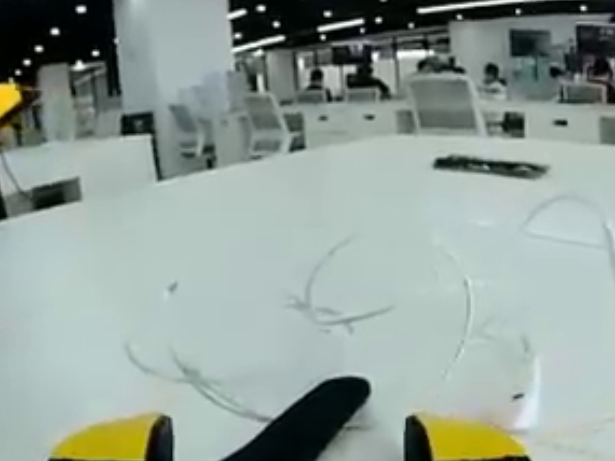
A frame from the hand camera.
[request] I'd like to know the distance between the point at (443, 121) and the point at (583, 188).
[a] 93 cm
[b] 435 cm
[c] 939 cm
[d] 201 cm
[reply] d
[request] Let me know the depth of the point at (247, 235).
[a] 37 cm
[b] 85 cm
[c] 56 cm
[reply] a
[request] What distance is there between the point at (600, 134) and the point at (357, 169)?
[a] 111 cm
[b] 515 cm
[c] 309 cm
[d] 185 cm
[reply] d
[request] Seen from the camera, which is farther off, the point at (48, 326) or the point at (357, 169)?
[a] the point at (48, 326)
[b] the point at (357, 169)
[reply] b
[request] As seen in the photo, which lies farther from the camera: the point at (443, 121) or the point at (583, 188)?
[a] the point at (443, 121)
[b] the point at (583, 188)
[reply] a
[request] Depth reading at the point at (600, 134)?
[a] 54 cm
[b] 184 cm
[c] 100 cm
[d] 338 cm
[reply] b
